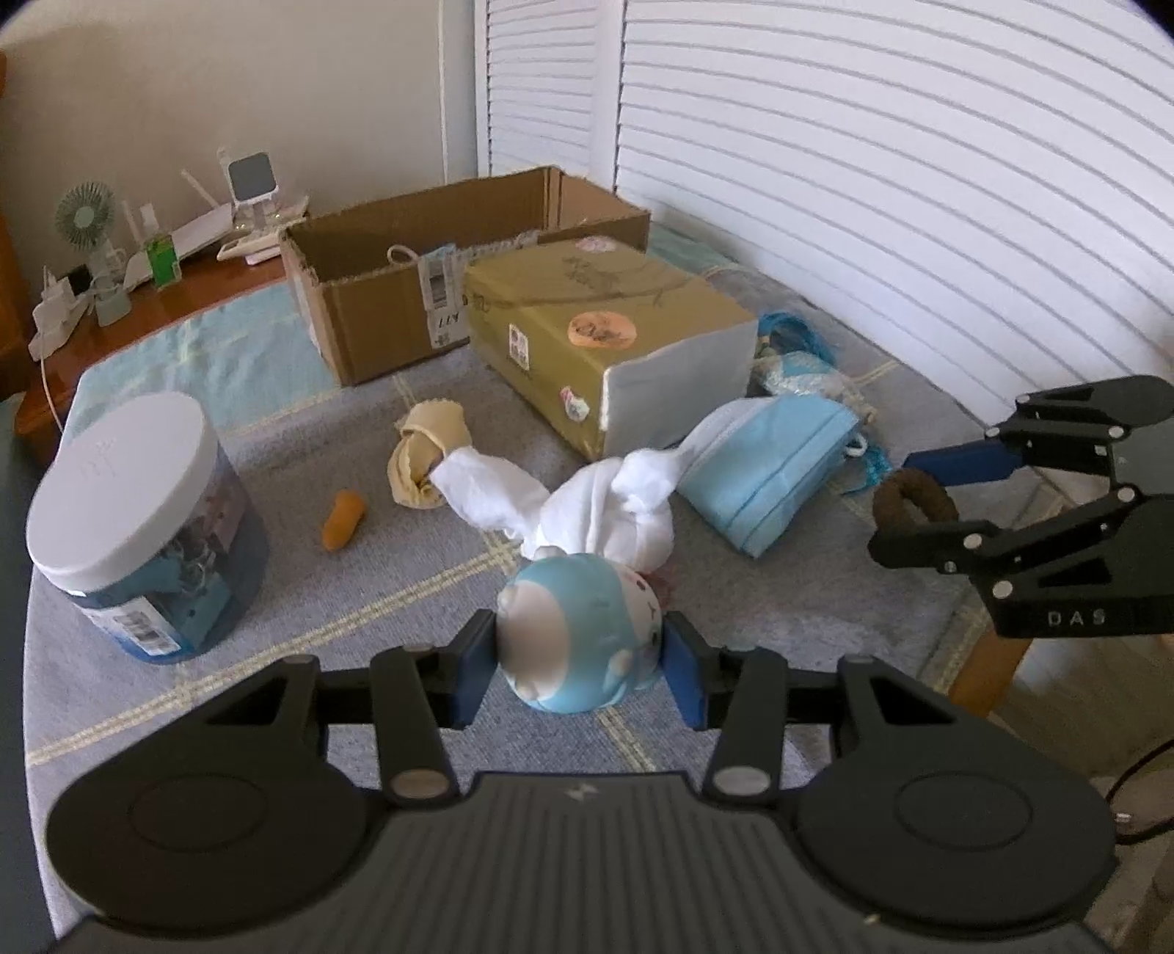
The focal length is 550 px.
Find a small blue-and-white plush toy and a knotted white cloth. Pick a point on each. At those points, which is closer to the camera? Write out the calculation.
Small blue-and-white plush toy: at (584, 632), depth ≈ 12.7 cm
Knotted white cloth: at (617, 507), depth ≈ 20.1 cm
Compare the depths: 12.7 < 20.1
Closer to the camera: small blue-and-white plush toy
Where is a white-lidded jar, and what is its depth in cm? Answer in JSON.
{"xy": [144, 529], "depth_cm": 13.9}
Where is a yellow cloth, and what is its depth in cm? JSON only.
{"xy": [426, 459], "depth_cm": 22.2}
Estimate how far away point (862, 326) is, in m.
0.376
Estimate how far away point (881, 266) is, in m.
0.337
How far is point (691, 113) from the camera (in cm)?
41.6
